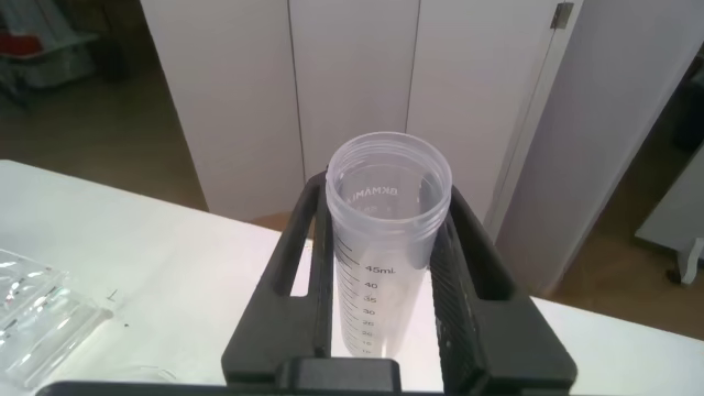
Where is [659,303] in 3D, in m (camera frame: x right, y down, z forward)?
(1.042, 0.339, 1.188)

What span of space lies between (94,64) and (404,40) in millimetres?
2951

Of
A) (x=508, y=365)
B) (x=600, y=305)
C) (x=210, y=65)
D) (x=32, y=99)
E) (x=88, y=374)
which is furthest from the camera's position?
(x=32, y=99)

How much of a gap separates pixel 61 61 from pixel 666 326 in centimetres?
387.1

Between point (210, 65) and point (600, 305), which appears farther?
point (600, 305)

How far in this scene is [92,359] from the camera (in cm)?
33.2

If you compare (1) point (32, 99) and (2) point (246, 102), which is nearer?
(2) point (246, 102)

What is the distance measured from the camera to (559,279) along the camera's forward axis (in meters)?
1.151

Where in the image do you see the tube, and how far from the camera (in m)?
[387, 253], 0.105 m

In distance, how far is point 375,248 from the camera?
0.339ft

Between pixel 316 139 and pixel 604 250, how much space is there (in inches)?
46.57

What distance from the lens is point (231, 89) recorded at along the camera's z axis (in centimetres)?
116.4

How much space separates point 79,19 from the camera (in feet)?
8.842

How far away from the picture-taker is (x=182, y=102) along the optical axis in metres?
1.140

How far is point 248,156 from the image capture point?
4.381 feet

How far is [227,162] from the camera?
132.0 cm

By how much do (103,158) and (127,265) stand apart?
194.1cm

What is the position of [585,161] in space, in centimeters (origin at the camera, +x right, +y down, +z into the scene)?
(61.7, -10.8, 92.6)
